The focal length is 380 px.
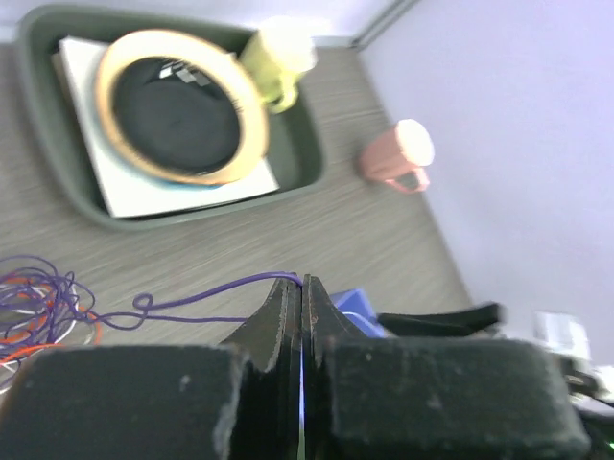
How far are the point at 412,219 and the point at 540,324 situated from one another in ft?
1.545

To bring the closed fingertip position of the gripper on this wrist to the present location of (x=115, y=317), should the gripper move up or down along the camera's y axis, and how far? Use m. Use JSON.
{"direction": "down", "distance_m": 0.072}

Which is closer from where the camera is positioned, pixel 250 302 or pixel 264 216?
pixel 250 302

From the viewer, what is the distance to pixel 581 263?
2.247 ft

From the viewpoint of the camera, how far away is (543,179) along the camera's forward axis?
27.01 inches

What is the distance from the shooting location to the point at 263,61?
491 millimetres

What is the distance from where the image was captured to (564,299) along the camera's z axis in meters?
0.725

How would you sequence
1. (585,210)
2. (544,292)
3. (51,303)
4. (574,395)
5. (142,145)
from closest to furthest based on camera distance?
(574,395) → (51,303) → (142,145) → (585,210) → (544,292)

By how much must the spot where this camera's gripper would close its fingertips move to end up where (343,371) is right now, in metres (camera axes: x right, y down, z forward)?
(0.007, -0.006, -0.116)

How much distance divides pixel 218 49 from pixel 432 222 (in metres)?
0.533

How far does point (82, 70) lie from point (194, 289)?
273 mm

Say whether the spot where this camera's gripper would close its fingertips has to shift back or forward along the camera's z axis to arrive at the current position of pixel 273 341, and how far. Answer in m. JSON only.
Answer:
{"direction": "back", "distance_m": 0.072}

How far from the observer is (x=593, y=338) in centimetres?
71.0

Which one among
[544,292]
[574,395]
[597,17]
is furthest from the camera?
[544,292]

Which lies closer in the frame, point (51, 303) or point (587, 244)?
point (51, 303)

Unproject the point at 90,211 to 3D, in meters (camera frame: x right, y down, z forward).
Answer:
(-0.202, -0.019, 0.348)

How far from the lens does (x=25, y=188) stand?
374mm

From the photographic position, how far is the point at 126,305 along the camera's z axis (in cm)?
40.1

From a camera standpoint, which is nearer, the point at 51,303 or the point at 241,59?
the point at 51,303

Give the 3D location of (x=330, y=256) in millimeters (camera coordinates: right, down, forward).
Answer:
(36, 39, 599)

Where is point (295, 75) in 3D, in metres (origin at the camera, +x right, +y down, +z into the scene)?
(-0.016, -0.212, 0.507)

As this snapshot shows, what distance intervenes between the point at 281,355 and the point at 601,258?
79.6 cm

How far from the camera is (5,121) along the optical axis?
1.245ft

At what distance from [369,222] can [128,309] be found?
0.423 meters

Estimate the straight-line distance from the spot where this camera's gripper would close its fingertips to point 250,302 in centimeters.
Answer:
35.8

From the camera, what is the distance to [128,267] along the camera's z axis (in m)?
0.413

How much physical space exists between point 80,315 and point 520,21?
785mm
